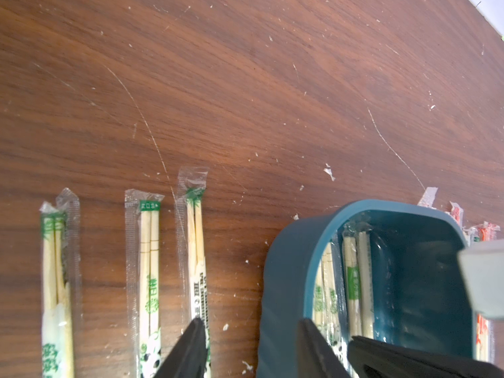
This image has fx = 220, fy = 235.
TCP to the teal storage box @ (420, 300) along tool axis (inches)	3.0
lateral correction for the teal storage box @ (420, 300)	right
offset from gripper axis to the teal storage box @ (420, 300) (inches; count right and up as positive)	(6.1, -3.2)
